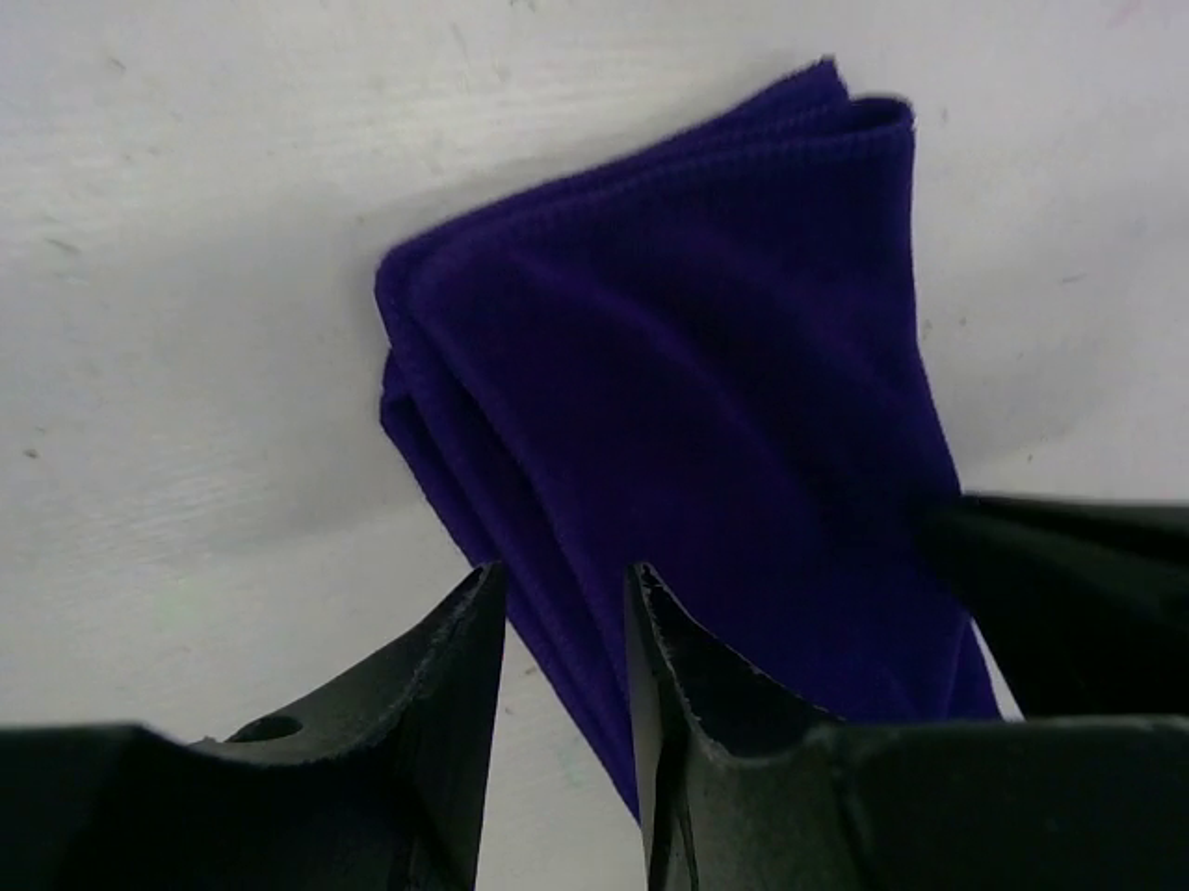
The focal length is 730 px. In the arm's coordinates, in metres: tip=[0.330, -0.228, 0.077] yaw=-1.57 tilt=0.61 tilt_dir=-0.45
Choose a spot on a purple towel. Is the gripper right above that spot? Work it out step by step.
Purple towel: pixel (654, 362)
Spot straight below the gripper: (511, 477)
Offset right in the picture ≈ 0.041 m
Offset up in the picture ≈ 0.030 m
Picture right, in the arm's axes = (cos(yaw), sin(yaw)) = (cos(-1.57), sin(-1.57)) = (0.001, -1.000)
Picture up, in the arm's axes = (-sin(yaw), cos(yaw)) = (1.000, 0.001)
Move = offset right × picture right + offset up × picture up = 0.041 × (0.001, -1.000) + 0.030 × (1.000, 0.001) = (0.030, -0.041) m
Goal = tip + move = (0.330, -0.228) + (0.030, -0.041) = (0.360, -0.269) m
Length of the move = √(0.030² + (-0.041)²) = 0.051 m
Lined up (within 0.02 m)? 0.051 ≥ 0.02, so no
